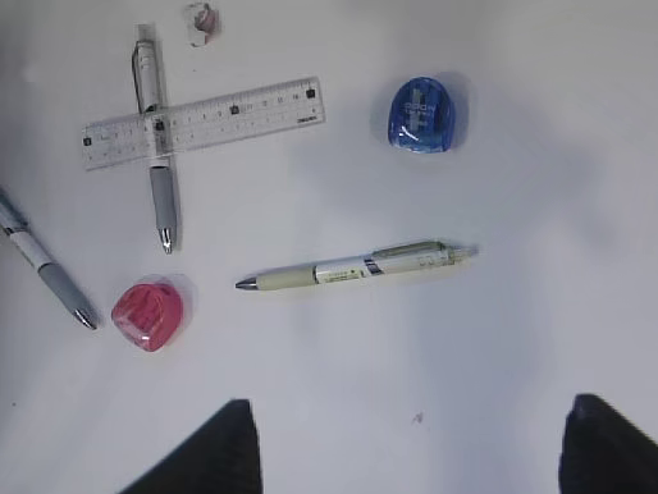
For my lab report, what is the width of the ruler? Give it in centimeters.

About 2.9 centimeters.

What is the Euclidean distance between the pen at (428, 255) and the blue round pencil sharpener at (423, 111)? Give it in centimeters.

About 8.1 centimeters.

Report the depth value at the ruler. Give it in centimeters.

About 39.2 centimeters.

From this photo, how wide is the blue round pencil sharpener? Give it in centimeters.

About 3.6 centimeters.

